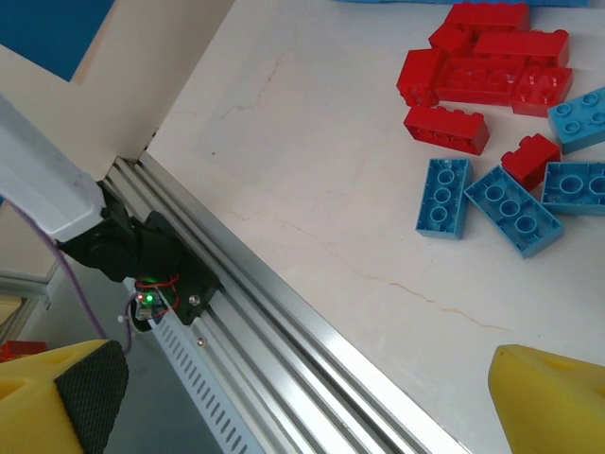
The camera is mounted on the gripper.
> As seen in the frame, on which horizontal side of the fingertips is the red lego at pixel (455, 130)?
Right.
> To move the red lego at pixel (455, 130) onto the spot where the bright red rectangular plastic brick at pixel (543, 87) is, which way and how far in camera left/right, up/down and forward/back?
0.059 m to the right; 0.027 m up; 0.020 m back.
